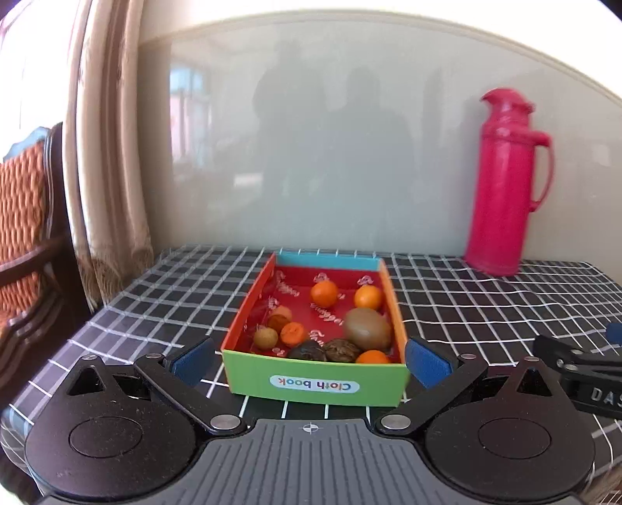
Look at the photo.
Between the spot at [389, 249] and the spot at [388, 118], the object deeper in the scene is the spot at [389, 249].
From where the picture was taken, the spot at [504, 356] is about 29.2 centimetres away.
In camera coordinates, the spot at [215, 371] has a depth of 28.4 centimetres.
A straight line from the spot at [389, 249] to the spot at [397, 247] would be 2.0 centimetres long.
